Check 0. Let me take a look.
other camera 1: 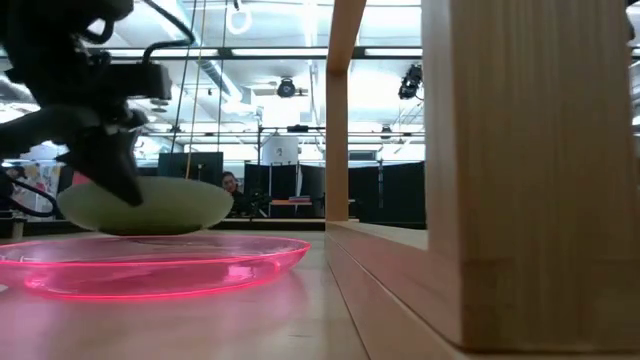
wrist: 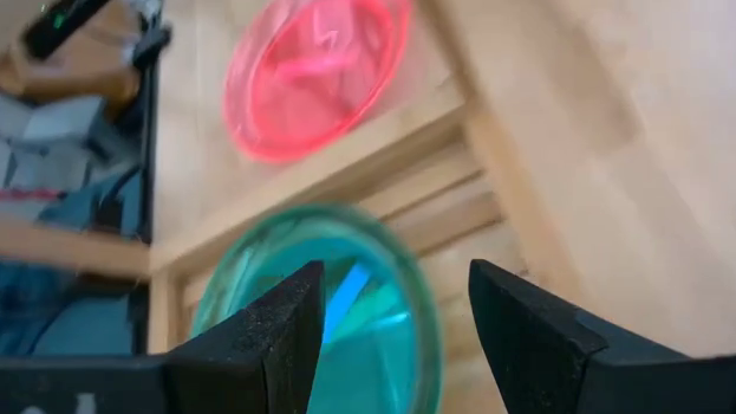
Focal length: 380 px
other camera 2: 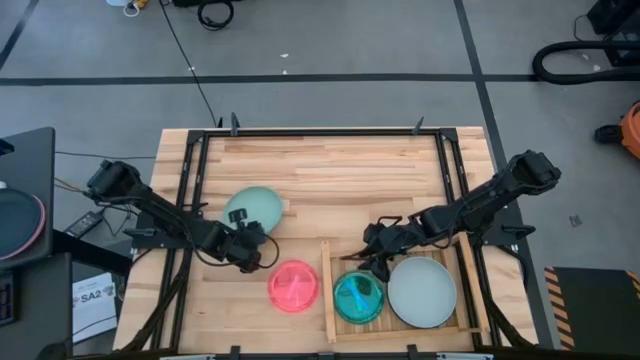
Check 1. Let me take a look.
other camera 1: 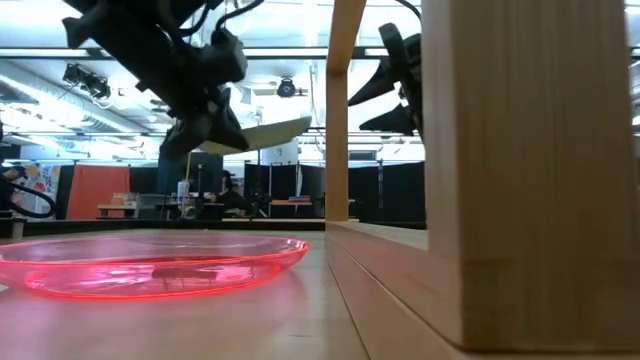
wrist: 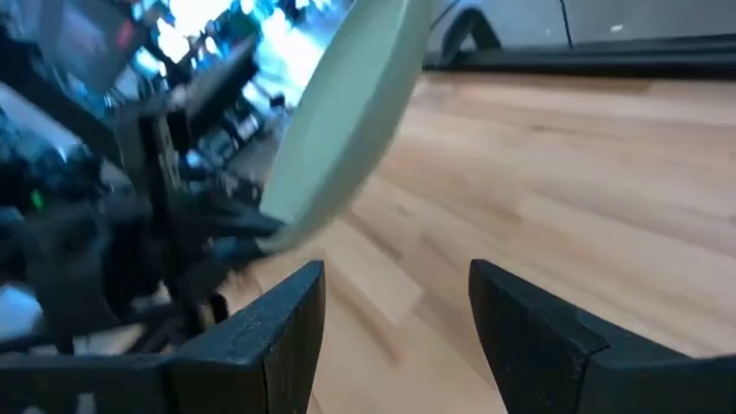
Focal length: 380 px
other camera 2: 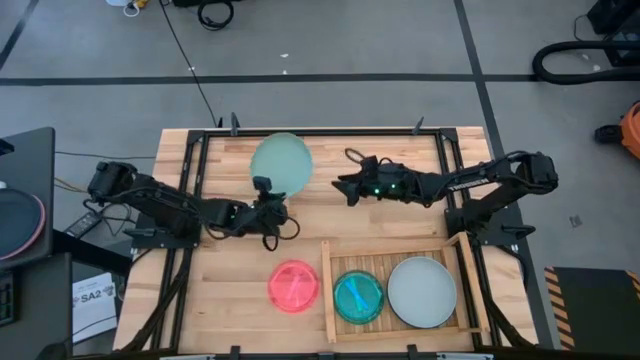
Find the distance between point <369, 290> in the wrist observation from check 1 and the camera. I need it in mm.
around 370 mm
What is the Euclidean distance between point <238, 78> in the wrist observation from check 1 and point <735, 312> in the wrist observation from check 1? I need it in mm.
around 972 mm
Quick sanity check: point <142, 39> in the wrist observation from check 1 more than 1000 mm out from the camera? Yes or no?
no
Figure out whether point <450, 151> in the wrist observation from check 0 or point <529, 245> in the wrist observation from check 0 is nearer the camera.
point <529, 245> in the wrist observation from check 0
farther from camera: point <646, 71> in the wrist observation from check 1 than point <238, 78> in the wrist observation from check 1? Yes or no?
no
